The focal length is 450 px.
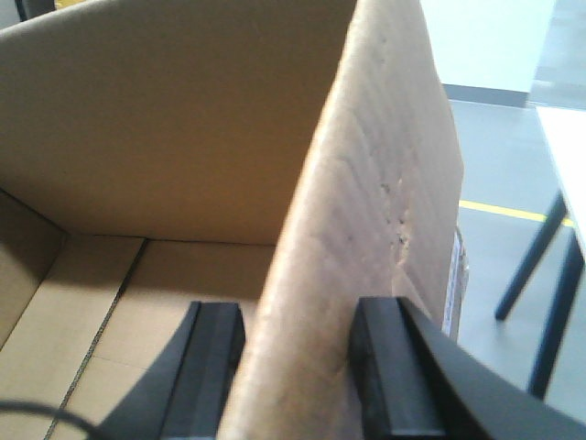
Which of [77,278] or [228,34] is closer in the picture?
[228,34]

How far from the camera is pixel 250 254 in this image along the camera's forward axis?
1.247ft

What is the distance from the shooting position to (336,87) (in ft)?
0.410

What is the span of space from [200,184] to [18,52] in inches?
5.21

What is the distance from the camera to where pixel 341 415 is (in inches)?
4.19

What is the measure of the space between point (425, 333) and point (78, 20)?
0.228 meters

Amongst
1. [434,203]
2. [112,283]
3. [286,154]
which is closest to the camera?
[434,203]

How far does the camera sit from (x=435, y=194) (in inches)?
7.77

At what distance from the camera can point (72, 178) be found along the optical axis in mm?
352

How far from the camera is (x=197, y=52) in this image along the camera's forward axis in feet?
0.766

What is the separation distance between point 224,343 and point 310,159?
47 mm

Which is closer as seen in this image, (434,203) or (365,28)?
(365,28)

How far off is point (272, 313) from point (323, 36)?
0.157 metres

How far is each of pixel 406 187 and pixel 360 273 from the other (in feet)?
0.169

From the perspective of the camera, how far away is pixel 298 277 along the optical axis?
0.309 ft

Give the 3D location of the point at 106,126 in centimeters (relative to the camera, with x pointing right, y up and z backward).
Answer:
(-11.7, 4.9, -28.8)

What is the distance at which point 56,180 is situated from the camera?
1.180ft

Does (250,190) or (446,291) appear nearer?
(446,291)

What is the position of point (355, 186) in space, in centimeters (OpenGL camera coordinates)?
(1.7, 0.5, -12.2)

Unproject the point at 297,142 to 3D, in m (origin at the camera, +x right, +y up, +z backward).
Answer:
(0.003, 0.037, -0.270)

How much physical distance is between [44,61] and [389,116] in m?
0.210

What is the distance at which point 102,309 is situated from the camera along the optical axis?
1.285ft

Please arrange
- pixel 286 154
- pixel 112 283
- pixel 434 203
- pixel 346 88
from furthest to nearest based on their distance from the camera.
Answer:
1. pixel 112 283
2. pixel 286 154
3. pixel 434 203
4. pixel 346 88
